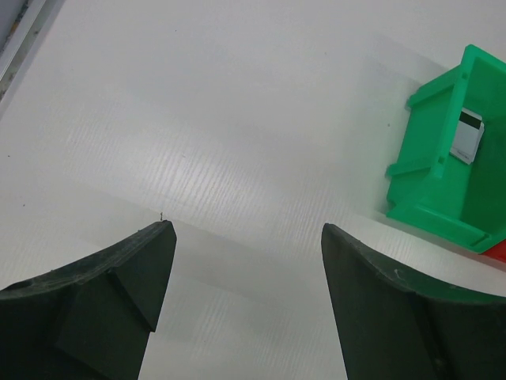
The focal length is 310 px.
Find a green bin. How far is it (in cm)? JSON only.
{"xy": [454, 199], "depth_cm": 36.6}
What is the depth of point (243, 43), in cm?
33.5
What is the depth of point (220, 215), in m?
0.311
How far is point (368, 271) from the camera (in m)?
0.086
